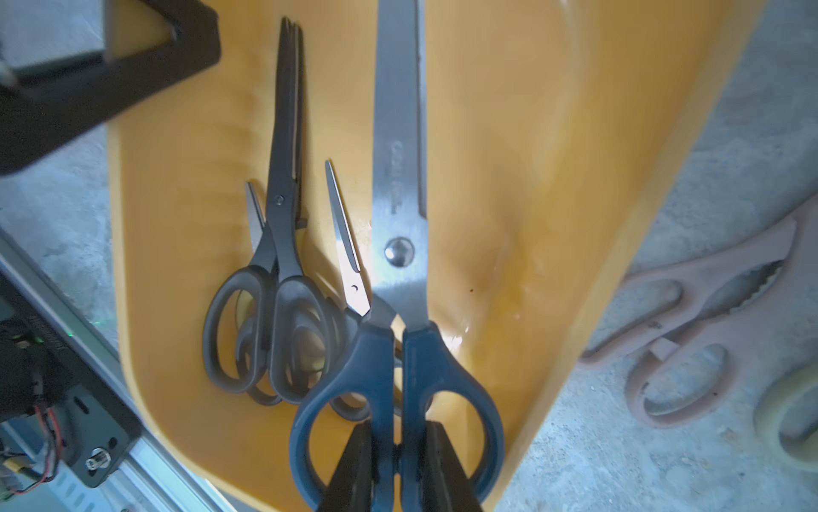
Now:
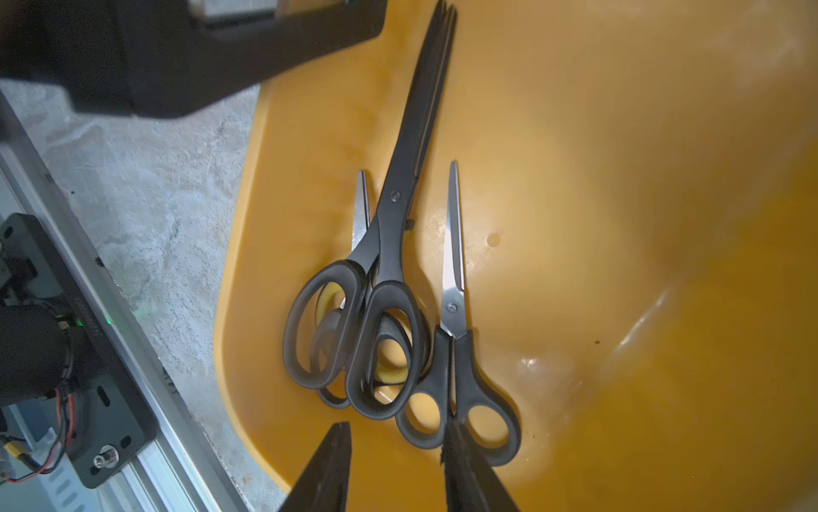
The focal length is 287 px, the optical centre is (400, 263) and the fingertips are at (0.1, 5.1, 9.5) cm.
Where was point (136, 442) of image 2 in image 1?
[123, 442]
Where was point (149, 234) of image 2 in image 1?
[85, 240]
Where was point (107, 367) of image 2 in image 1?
[78, 378]
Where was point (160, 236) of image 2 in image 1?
[96, 240]
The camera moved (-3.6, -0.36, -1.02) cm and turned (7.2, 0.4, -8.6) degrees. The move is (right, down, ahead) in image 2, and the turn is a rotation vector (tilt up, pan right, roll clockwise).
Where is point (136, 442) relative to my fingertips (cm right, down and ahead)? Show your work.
In image 1: (123, 442)
Lens distortion: small
Corrected for the turn = (123, 442) rotated by (-7.2, -0.4, 8.6) degrees = (67, 448)
Parallax in x = 67 - 136 = -69 px
Pixels from centre = 67 - 400 = -333 px
Depth = (focal length * move right - pixels from centre * move ahead) / parallax = (287 * (-3.6) - (-333) * (-1.02)) / (-69) = (-1033.2 - 339.66) / (-69) = -1372.86 / (-69) = 19.9 cm
Right of the camera ~ -18.4 cm
Down from the camera ~ 11.6 cm
From the fingertips = (right, down, depth) - fingertips = (-18.4, 11.6, 19.9) - (0.1, 5.1, 9.5) = (-18.5, 6.5, 10.4) cm
Between the fingers? no
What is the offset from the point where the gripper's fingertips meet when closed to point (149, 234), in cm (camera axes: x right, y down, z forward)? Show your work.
In image 1: (85, 240)
Lens distortion: small
Corrected for the turn = (85, 240) rotated by (-7.2, -0.4, 8.6) degrees = (89, 229)
Parallax in x = 89 - 149 = -60 px
Pixels from centre = 89 - 400 = -311 px
Depth = (focal length * move right - pixels from centre * move ahead) / parallax = (287 * (-3.6) - (-311) * (-1.02)) / (-60) = (-1033.2 - 317.22) / (-60) = -1350.42 / (-60) = 22.5 cm
Right of the camera ~ -19.7 cm
Down from the camera ~ -2.1 cm
From the fingertips = (right, down, depth) - fingertips = (-19.7, -2.1, 22.5) - (0.1, 5.1, 9.5) = (-19.8, -7.2, 13.0) cm
Between the fingers? no
